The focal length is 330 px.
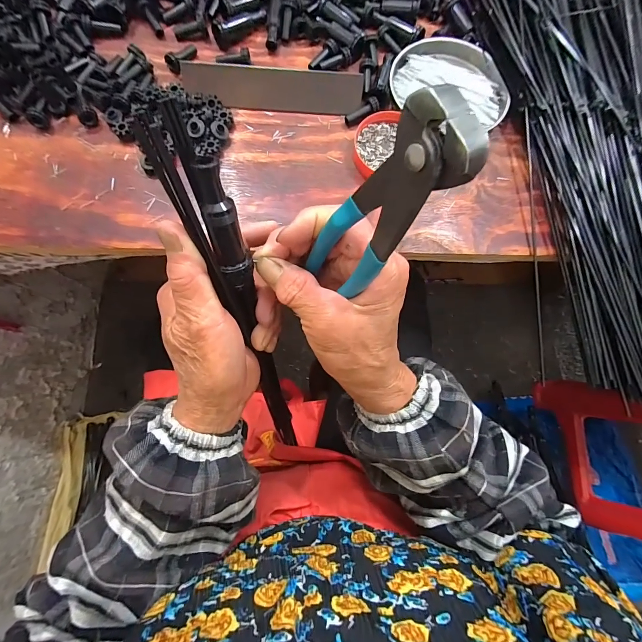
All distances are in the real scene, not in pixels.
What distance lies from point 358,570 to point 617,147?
47.4 centimetres

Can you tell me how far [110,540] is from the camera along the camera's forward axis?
0.216 metres

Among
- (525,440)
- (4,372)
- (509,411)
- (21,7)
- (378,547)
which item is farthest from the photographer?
(509,411)

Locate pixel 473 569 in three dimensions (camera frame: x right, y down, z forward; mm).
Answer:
(102, 167, 219)

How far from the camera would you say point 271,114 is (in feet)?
1.205

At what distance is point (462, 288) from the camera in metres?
1.158

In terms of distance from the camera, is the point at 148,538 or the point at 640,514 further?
the point at 640,514

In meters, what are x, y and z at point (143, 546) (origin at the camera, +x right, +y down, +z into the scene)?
(-0.115, 0.145, 0.211)

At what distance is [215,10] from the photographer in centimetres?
38.4

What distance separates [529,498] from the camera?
24.2cm

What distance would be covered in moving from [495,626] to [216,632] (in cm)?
14.9

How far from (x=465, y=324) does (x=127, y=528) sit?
1125 millimetres

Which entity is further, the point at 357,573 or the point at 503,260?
the point at 503,260

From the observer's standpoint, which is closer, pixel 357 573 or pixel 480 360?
pixel 357 573

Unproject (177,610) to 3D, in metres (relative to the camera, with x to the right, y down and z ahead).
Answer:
(-0.083, 0.168, 0.191)

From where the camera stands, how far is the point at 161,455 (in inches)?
7.98

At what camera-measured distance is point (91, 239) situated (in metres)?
0.331

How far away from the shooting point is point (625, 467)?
1.006 metres

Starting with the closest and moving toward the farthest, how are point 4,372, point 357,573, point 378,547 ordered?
point 357,573 → point 378,547 → point 4,372

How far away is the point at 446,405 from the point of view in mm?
229

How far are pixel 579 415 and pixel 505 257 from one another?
2.745 feet

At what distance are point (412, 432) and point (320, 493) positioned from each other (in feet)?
0.516

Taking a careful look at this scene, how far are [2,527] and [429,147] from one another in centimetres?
111.4
